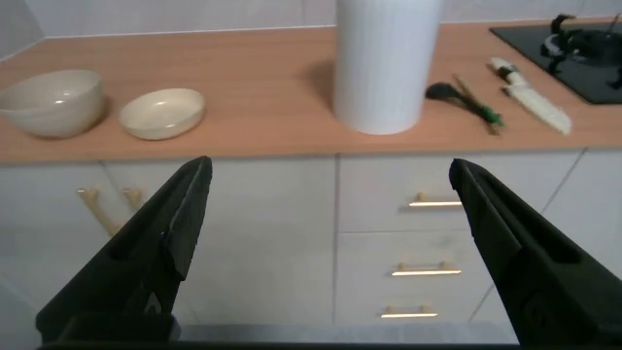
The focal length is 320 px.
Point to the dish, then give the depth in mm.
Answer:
[163, 111], 573 mm

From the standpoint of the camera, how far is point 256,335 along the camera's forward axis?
3.311 ft

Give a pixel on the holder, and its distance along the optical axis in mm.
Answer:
[385,63], 419 mm

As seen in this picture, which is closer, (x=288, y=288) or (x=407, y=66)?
(x=407, y=66)

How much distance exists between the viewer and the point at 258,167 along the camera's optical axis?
20.75 inches

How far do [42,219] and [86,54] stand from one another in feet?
1.533

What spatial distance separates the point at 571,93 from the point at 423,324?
76.1cm

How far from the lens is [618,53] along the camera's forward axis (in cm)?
67.4

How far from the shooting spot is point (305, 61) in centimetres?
73.0

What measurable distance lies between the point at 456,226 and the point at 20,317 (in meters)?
1.117

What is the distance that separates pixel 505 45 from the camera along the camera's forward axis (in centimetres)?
76.0

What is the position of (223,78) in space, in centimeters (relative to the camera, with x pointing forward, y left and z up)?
(67.9, 18.8, 20.5)

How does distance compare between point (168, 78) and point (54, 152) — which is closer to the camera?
point (54, 152)

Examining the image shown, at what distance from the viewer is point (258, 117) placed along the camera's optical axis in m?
0.549

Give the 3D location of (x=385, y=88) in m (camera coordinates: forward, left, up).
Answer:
(0.441, -0.105, 0.118)

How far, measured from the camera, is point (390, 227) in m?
0.642

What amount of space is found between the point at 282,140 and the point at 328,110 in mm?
114

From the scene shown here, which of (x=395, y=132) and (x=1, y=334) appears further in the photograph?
(x=1, y=334)

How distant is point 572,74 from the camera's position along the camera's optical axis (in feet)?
2.071
